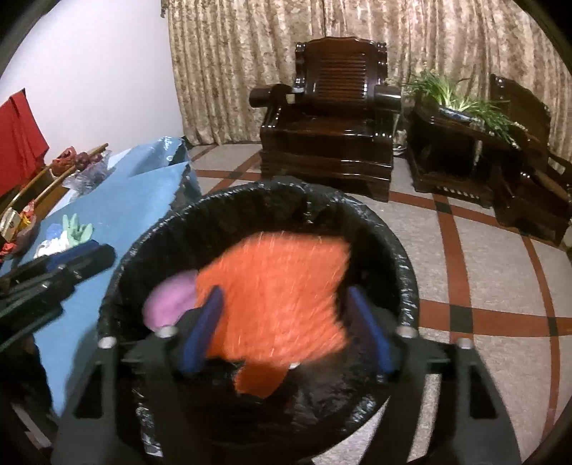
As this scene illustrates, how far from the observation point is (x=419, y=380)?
0.149 feet

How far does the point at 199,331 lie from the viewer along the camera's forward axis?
79 millimetres

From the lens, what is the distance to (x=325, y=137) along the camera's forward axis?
106.9 cm

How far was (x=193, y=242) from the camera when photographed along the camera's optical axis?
313 mm

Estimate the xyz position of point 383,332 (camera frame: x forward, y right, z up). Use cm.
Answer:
(7.3, 3.8, -3.9)

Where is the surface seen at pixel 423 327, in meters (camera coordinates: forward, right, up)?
(0.584, 0.460, -0.314)

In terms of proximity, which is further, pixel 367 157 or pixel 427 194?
pixel 427 194

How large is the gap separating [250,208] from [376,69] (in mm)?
1553

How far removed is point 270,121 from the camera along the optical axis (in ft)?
3.876

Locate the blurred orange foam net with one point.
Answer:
(275, 297)

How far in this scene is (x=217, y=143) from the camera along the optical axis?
2252 millimetres

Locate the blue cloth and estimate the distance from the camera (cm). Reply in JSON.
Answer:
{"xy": [136, 204], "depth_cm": 40.0}

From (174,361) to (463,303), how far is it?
92.9 centimetres

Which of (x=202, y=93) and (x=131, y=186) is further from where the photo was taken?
(x=202, y=93)

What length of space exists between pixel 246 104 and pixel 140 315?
86.42 inches

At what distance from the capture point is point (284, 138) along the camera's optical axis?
3.824 ft

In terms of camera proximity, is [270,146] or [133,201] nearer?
[133,201]

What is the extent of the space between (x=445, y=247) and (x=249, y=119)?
6.706 ft

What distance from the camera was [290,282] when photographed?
10.3cm
